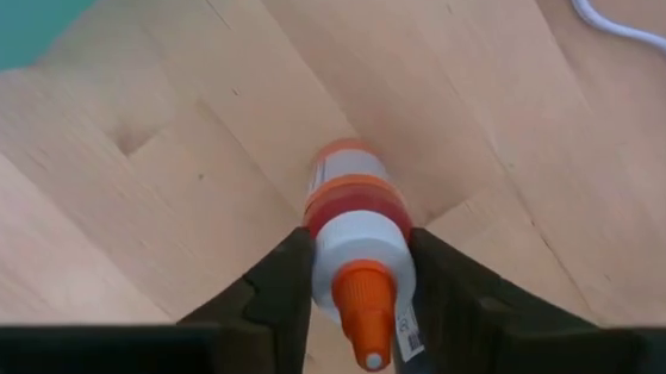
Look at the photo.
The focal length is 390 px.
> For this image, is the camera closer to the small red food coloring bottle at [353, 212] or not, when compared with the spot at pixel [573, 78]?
Yep
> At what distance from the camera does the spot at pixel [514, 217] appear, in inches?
7.8 in
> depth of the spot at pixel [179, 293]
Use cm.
20.5 cm
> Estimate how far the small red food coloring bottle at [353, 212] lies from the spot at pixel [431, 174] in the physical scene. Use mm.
94 mm
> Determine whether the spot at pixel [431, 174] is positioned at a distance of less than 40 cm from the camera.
Yep
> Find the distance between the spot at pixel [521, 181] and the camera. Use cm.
19.2 cm
